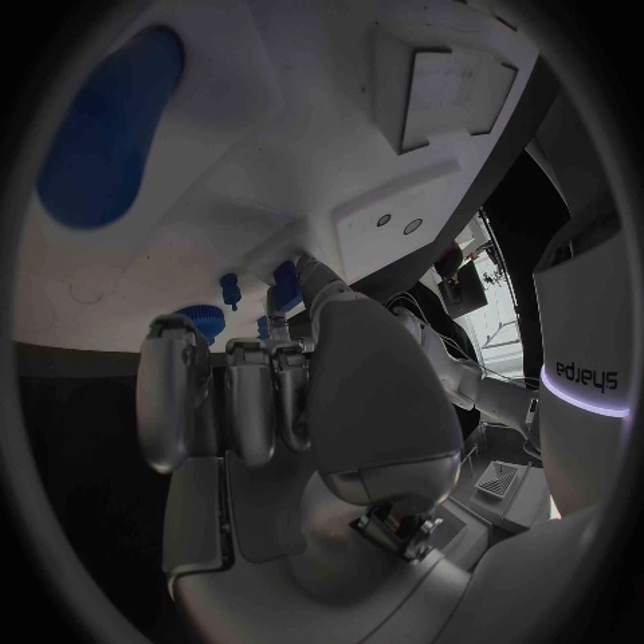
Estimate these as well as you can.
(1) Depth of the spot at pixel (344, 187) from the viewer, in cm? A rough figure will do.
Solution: Maybe 10 cm.
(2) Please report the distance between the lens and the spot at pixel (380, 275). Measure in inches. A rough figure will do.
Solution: The spot at pixel (380, 275) sits about 12 in away.
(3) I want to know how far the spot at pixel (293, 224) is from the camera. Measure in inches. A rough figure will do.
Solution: 4 in or so.
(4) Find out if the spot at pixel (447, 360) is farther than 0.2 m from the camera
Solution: yep
